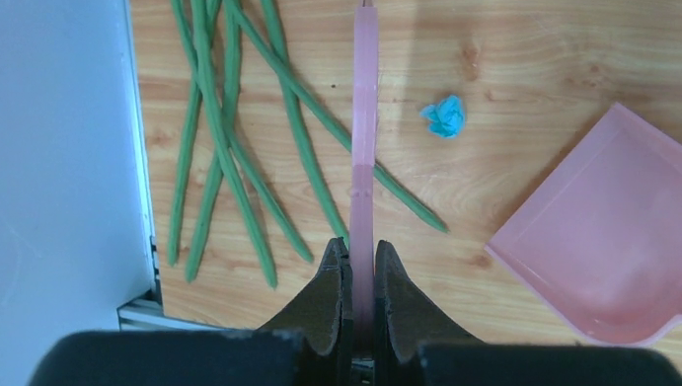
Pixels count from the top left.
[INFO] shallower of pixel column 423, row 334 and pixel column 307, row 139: pixel column 423, row 334
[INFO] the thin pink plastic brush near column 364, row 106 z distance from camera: 11.1 cm
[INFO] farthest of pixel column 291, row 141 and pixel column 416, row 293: pixel column 291, row 141
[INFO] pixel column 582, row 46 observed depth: 30.5 cm
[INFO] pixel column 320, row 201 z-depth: 39.8 cm
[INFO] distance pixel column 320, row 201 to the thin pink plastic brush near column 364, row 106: 29.0 cm
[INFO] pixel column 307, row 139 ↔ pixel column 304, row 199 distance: 5.9 cm
